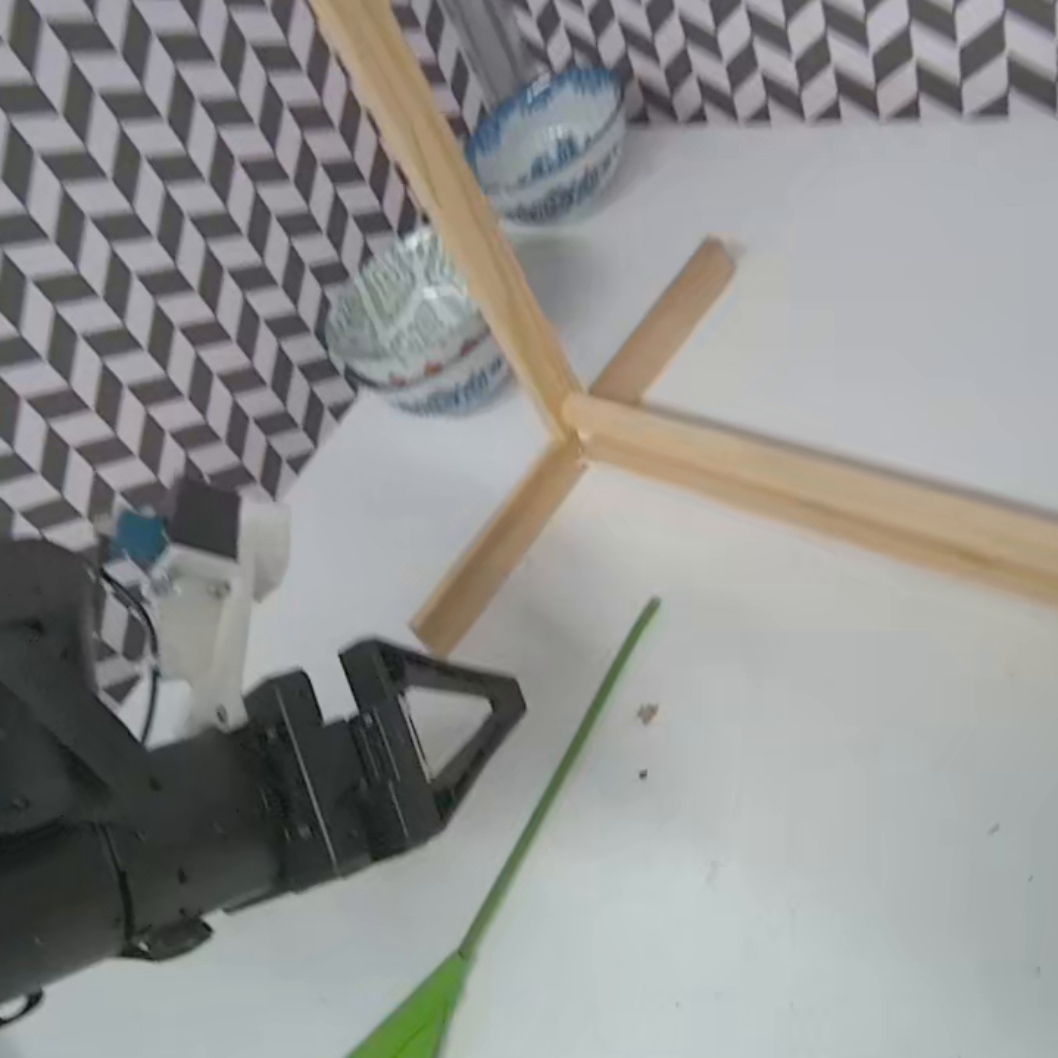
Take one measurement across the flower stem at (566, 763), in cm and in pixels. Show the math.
Real size ≈ 17.3 cm
Edge pixels: (463, 957), (655, 597)
Apparent size = √((655 - 463)² + (957 - 597)²) = 408 px
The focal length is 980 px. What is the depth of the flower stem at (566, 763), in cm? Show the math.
Distance from the camera = focal length × real size / apparent size = 980 × 17.3 / 408 = 41.6 cm
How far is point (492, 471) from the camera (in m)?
0.562
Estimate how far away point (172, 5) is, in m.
0.554
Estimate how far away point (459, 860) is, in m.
0.431
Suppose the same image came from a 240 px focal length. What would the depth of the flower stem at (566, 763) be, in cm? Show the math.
Distance from the camera = focal length × real size / apparent size = 240 × 17.3 / 408 = 10.2 cm
